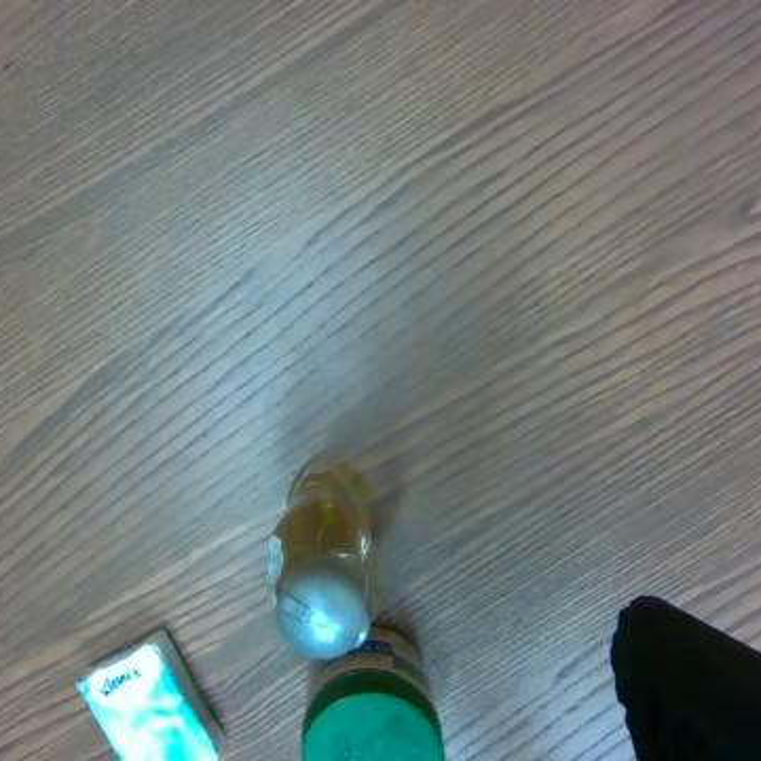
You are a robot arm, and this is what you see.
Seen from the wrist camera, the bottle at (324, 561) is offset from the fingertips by 1.2 cm right.
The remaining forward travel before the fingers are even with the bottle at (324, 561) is 11.5 cm.
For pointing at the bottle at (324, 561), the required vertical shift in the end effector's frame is down.
